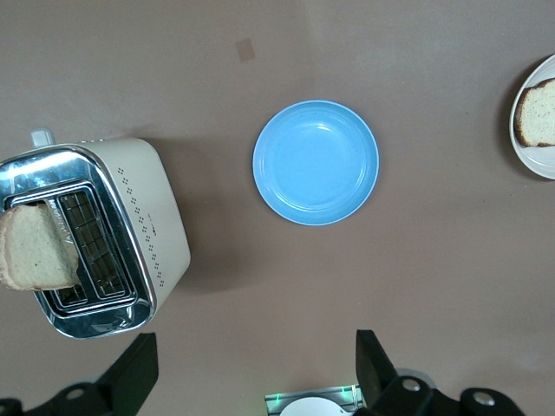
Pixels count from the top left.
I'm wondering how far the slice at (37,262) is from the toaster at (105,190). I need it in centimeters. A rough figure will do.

The Euclidean distance from the toaster at (105,190) to the slice at (37,262) measures 11cm.

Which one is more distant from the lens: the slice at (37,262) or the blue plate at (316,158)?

Of the slice at (37,262) and the blue plate at (316,158), the more distant from the viewpoint is the blue plate.

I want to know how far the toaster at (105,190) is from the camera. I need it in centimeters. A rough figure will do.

The estimated depth of the toaster at (105,190) from the camera is 39cm.

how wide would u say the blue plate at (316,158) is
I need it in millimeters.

The real-world width of the blue plate at (316,158) is close to 198mm.

